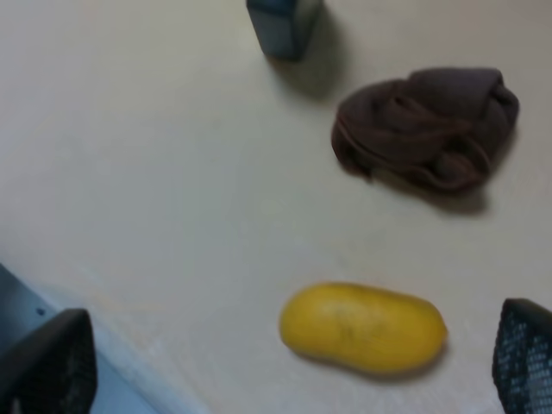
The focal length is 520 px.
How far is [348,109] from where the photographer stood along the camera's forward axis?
0.385 m

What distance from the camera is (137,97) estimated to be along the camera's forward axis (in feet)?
1.466

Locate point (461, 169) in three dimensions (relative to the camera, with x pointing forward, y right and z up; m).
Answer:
(0.378, 0.131, 0.027)

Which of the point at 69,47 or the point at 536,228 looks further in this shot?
the point at 69,47

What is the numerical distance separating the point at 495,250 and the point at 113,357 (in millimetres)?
319

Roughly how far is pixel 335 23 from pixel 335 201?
14.7 centimetres

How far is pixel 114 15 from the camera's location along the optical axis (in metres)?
0.453

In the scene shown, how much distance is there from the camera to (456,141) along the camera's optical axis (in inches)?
14.73

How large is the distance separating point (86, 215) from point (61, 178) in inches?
1.50

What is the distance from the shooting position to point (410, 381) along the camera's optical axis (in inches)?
16.29

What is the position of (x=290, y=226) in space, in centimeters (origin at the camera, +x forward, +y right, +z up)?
(42.9, 1.0, -1.5)

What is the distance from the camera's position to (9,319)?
0.445m

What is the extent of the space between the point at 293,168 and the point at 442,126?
4.83 inches

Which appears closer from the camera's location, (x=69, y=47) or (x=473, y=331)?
(x=473, y=331)

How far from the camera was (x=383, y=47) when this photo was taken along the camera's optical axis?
1.414ft

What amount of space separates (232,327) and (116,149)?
178 millimetres

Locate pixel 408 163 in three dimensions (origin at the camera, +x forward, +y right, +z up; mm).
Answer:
(381, 94, 32)

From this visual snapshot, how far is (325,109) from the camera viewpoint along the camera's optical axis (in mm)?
432

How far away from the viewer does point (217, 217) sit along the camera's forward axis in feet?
1.426

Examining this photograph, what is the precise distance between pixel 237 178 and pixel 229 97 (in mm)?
68
